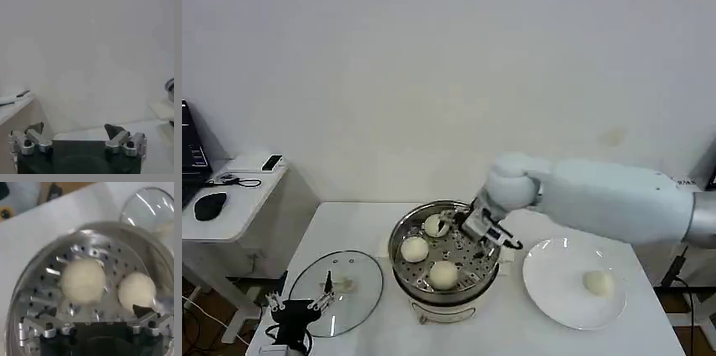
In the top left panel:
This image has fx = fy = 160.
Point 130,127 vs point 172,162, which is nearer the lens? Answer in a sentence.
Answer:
In the depth comparison of point 130,127 and point 172,162, the closer one is point 172,162.
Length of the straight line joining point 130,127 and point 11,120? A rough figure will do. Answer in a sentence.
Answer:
Point 130,127 and point 11,120 sit about 57 cm from each other.
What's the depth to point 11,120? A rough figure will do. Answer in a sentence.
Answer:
Measured from the camera, point 11,120 is 75 cm away.
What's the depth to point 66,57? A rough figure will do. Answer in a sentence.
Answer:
The depth of point 66,57 is 68 cm.
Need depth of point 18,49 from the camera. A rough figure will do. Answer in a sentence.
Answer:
From where the picture was taken, point 18,49 is about 69 cm away.
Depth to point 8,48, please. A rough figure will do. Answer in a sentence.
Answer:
Along the camera's viewing axis, point 8,48 is 70 cm out.
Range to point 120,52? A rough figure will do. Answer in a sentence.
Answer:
The range from the camera to point 120,52 is 67 cm.
